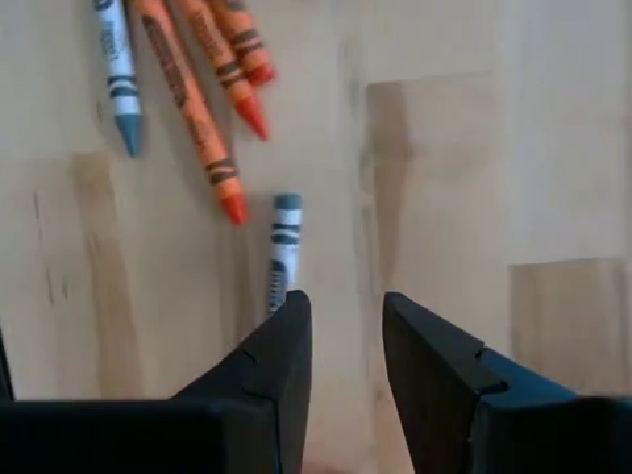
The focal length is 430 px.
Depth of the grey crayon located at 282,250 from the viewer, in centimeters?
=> The camera is 14.3 cm from the grey crayon located at 282,250.
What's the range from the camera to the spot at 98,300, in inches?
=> Looks like 5.9 in.
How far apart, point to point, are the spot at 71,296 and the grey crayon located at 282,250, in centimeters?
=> It comes to 7.8 cm.
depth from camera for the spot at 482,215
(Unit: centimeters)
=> I'd say 14.1 cm.
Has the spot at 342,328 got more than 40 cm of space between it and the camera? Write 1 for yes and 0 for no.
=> 0
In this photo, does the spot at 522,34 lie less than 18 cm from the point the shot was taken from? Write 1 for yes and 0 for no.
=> 1
